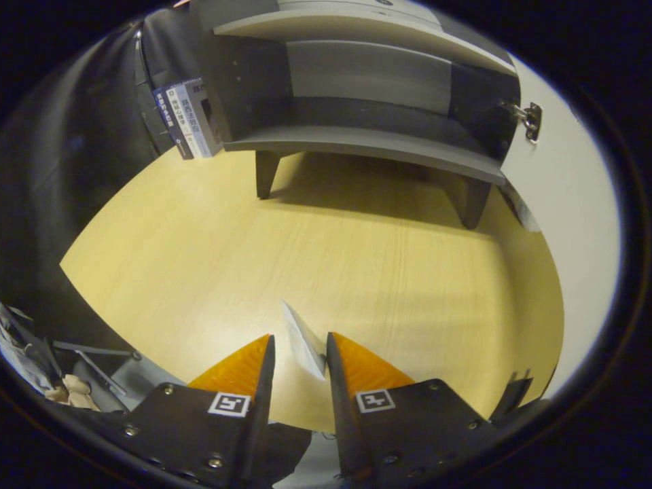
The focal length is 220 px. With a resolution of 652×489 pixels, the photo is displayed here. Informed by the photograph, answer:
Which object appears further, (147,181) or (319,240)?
(147,181)

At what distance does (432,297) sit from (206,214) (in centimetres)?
34.4

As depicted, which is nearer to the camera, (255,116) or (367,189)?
(255,116)

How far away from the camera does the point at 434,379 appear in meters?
0.071

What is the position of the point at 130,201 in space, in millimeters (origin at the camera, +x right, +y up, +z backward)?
(-444, 124, -358)

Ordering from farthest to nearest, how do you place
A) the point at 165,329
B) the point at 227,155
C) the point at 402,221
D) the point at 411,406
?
the point at 227,155
the point at 402,221
the point at 165,329
the point at 411,406

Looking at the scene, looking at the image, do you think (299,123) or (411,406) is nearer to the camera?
(411,406)

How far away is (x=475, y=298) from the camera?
0.223m

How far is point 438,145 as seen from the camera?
22.4cm

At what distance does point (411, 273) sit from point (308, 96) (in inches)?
17.85

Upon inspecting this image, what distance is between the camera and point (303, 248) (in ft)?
0.880

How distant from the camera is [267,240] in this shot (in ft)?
0.907

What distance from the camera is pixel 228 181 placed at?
36.2 centimetres

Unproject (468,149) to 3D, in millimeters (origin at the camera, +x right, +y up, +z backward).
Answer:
(195, 146, -227)

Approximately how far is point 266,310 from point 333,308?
0.071 metres

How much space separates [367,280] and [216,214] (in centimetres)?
24.6

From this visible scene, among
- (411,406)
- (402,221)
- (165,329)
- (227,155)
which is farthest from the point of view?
(227,155)

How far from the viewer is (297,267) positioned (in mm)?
253

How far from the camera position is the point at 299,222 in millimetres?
295

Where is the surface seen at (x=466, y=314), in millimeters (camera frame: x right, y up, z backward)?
(169, -90, -211)

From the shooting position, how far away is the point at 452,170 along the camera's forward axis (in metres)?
0.199

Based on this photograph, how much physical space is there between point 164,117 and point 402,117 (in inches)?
20.31

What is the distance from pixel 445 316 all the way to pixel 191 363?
0.946 ft
